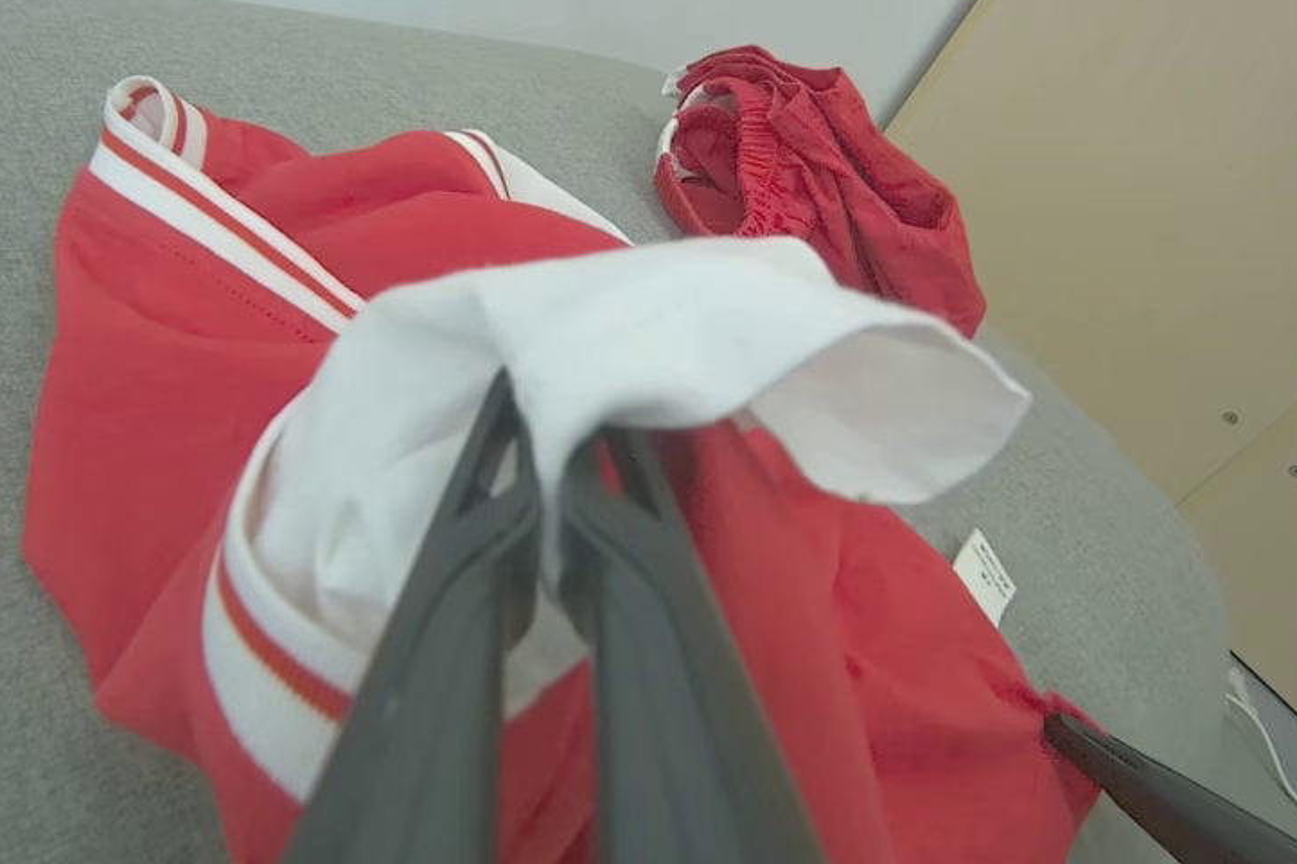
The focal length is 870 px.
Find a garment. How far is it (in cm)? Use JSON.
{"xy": [778, 162], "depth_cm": 35.6}
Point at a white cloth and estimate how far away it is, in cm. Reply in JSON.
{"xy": [681, 333], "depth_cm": 8.8}
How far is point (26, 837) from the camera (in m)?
0.13
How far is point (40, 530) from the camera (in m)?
0.16
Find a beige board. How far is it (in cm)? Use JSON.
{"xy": [1288, 60], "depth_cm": 87.1}
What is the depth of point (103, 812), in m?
0.14
